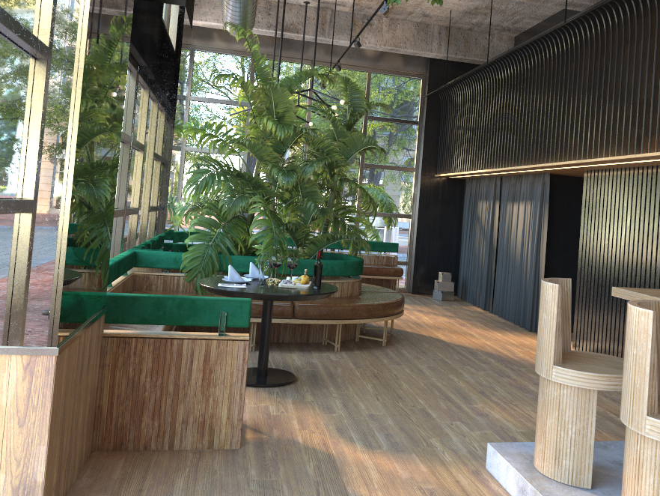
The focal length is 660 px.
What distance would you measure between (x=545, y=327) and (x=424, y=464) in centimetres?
111

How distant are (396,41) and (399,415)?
715cm

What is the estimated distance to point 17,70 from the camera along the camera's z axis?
273 centimetres

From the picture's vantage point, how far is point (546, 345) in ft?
10.9

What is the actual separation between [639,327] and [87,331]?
2.53 meters

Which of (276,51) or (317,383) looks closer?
(317,383)

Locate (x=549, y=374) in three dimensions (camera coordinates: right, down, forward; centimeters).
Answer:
(110, 64, 331)

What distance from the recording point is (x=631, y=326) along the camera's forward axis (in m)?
2.61

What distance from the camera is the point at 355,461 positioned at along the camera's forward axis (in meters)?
3.87

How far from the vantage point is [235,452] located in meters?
3.94

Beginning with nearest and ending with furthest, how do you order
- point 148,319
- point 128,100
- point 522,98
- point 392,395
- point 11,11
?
point 11,11 < point 148,319 < point 392,395 < point 128,100 < point 522,98

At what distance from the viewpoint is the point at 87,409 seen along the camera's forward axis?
12.0 ft

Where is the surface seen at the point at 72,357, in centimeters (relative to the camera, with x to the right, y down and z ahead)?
(-112, 47, 313)

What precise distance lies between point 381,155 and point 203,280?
2.59 metres

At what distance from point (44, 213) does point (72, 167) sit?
208 mm

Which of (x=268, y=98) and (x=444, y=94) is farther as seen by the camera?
(x=444, y=94)

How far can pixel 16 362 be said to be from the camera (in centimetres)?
282

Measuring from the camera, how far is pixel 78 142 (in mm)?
2812

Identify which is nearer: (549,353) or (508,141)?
(549,353)

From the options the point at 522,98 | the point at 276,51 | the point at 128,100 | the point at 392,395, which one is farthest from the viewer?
the point at 276,51

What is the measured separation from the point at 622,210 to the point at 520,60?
245 centimetres

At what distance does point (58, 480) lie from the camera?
3134mm

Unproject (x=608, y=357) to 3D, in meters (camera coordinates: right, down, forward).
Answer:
(1.52, 0.60, 3.56)
